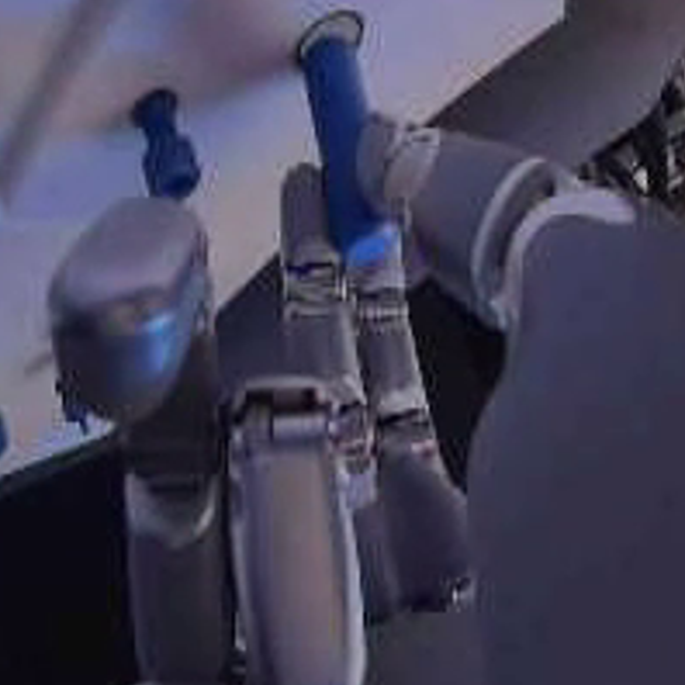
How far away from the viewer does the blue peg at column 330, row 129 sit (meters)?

The blue peg at column 330, row 129 sits about 0.113m away.

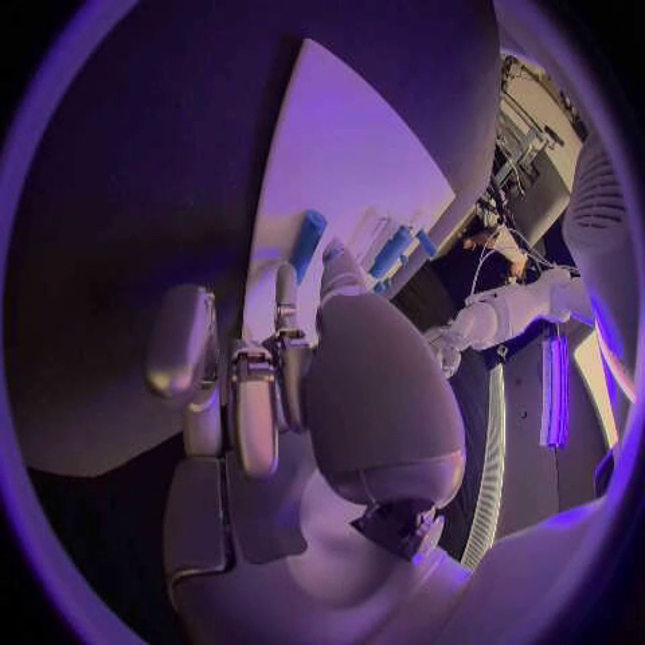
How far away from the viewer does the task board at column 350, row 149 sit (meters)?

The task board at column 350, row 149 sits about 0.091m away.

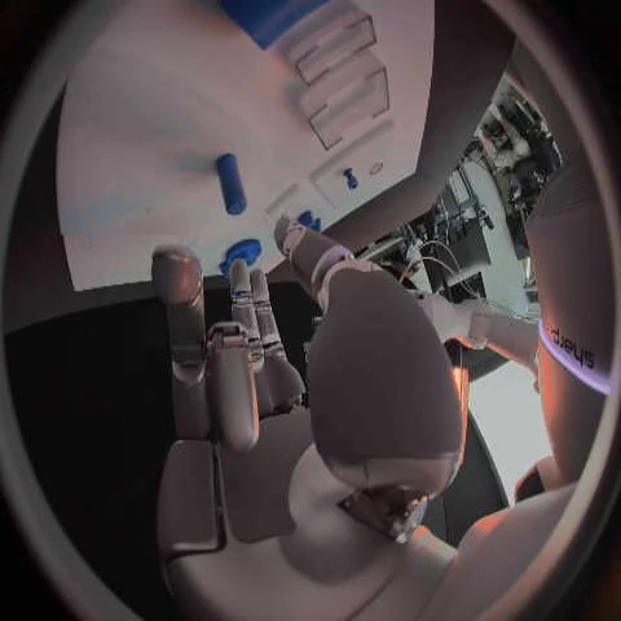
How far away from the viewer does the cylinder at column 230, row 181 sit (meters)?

The cylinder at column 230, row 181 sits about 0.102m away.

